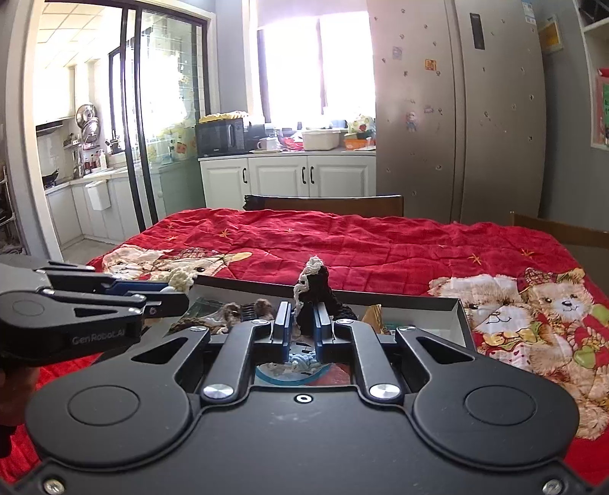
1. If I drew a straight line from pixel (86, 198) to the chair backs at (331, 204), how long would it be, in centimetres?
roughly 322.1 centimetres
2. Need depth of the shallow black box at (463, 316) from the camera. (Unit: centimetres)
roughly 23.8 centimetres
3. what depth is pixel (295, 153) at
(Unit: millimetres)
roughly 1840 millimetres
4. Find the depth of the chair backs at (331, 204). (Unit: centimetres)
roughly 78.9 centimetres
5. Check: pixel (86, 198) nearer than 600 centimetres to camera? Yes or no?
yes
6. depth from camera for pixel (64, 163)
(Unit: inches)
roughly 109.5 inches
